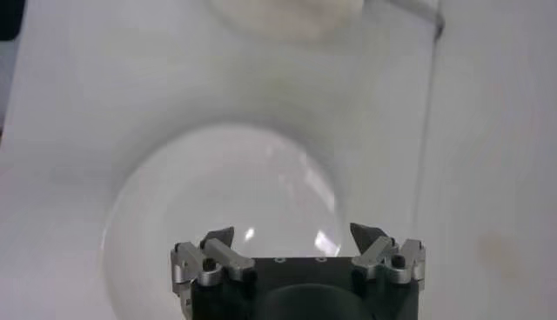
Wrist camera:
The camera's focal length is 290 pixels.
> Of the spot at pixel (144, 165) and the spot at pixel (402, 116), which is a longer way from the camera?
The spot at pixel (402, 116).
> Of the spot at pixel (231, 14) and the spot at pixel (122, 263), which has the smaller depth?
The spot at pixel (122, 263).
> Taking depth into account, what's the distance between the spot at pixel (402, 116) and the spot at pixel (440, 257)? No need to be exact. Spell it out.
Nine inches.
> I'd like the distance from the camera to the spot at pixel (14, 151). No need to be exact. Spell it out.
Twelve inches.
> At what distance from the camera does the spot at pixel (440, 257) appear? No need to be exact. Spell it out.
Eighteen inches.
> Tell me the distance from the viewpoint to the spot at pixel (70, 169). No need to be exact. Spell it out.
Thirteen inches.
